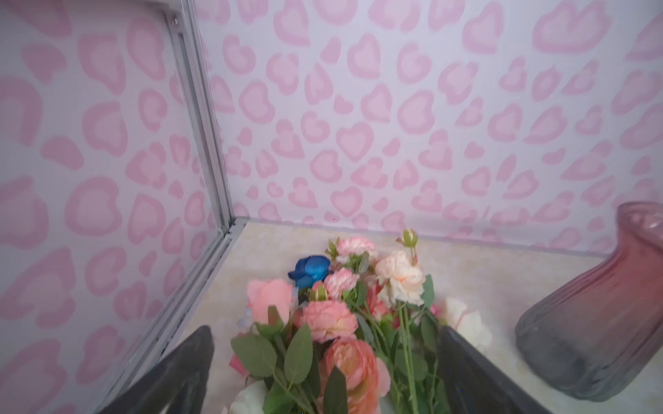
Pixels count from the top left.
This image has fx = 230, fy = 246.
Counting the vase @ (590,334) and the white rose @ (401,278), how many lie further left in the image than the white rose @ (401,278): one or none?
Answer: none
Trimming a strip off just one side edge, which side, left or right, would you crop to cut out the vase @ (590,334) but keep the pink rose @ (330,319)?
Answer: right
